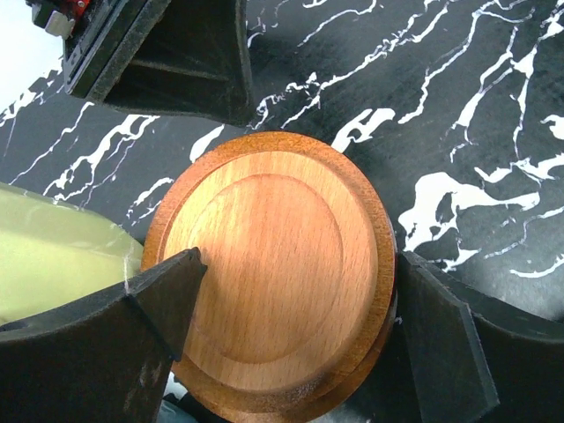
Please tell me the depth of the spot at [45, 58] as seen from the camera. Approximately 30.3 cm.
Is it the spot at [12, 115] or the spot at [295, 198] that's farther from the camera? The spot at [12, 115].
At what distance from the camera does the spot at [560, 33] appear? Approximately 15.6 cm.
distance camera the spot at [344, 293] Approximately 12.4 cm.
Using depth, how far is the spot at [560, 33] from the spot at [12, 115]? Approximately 35.3 cm.
Could you estimate how far the spot at [324, 332] is from the camera? Approximately 12.3 cm.
how far away is the spot at [168, 283] from the camera in this shot Approximately 12.0 cm.
